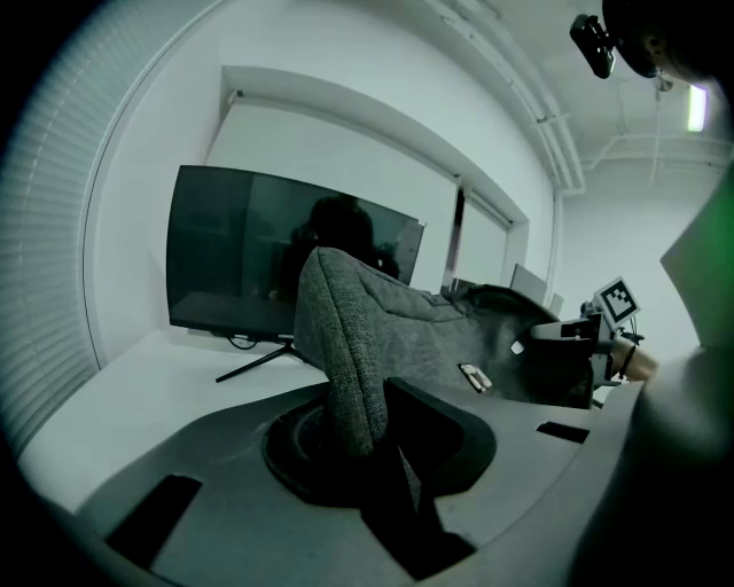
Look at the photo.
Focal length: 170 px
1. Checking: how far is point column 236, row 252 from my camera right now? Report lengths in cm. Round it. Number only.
30
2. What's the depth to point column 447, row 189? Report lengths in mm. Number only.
888
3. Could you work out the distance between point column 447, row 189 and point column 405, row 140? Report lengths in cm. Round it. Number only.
37
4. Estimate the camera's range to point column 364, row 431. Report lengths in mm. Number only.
70
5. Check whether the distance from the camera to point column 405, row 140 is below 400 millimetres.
no
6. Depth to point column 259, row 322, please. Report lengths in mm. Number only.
361
